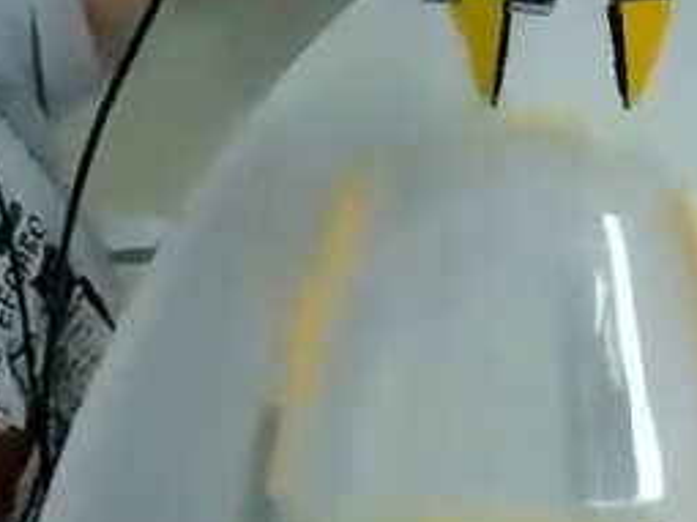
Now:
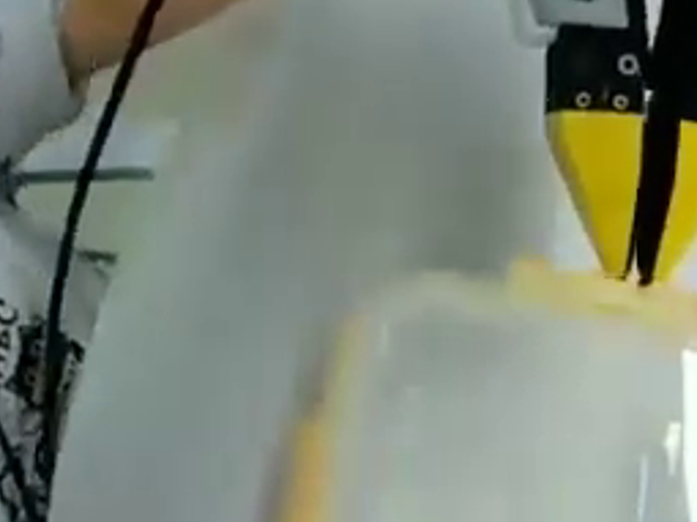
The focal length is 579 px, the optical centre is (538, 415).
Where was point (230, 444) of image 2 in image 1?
[266, 290]
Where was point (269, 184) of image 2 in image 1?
[292, 171]
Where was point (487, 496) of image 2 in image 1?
[453, 301]
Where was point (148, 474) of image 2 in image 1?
[197, 314]
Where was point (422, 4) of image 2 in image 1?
[384, 87]
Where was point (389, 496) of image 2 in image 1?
[382, 305]
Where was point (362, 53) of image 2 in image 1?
[347, 111]
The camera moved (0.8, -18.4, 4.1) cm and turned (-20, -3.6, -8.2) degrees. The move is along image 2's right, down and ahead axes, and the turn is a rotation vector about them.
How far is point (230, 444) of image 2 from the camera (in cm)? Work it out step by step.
Same point in image 1: (266, 290)
Lens distortion: too large to triangulate
Depth by eye ≈ 19.6 cm
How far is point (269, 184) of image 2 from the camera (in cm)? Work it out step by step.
Same point in image 1: (292, 171)
Lens distortion: too large to triangulate
Depth by eye ≈ 22.0 cm
